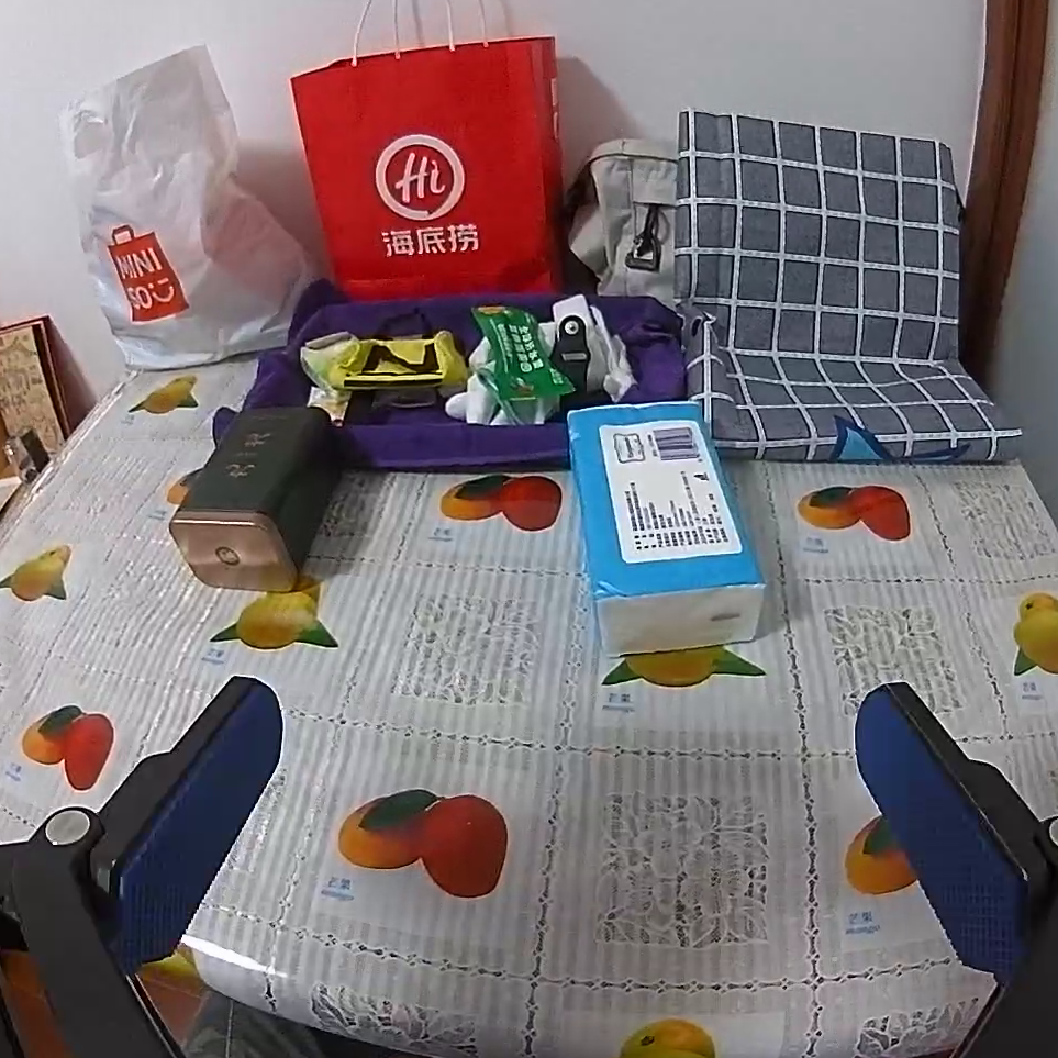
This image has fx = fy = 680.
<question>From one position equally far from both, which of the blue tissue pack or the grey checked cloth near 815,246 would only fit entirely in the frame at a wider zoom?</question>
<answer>The grey checked cloth</answer>
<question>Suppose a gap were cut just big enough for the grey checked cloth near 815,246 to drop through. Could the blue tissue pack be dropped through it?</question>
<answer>Yes</answer>
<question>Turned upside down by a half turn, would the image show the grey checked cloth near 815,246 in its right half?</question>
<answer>No</answer>
